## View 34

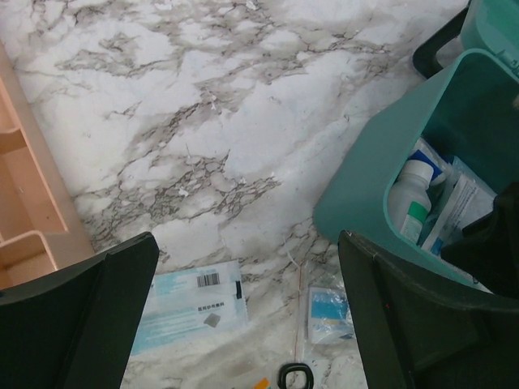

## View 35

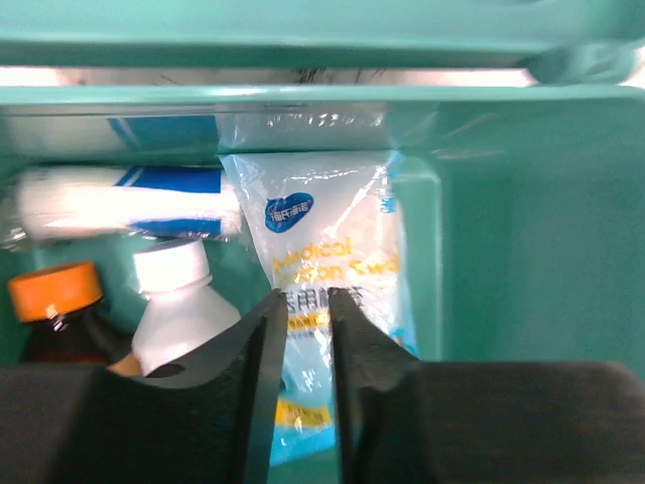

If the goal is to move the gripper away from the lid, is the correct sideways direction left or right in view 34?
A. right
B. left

B.

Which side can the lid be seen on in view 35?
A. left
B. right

A.

